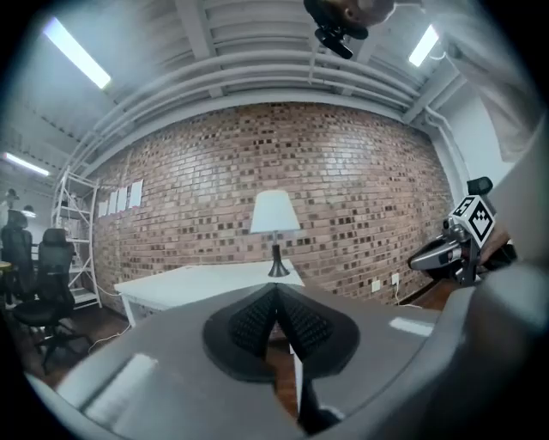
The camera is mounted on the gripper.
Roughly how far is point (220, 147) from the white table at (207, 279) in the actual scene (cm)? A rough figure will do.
108 cm or so.

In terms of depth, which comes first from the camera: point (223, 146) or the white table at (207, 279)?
The closer one is the white table at (207, 279).

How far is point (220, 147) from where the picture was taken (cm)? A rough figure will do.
Estimated at 104 cm.

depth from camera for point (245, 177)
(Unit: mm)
Somewhere near 996 mm.

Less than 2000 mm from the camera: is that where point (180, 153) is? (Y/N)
Y

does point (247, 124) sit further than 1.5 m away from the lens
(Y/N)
N

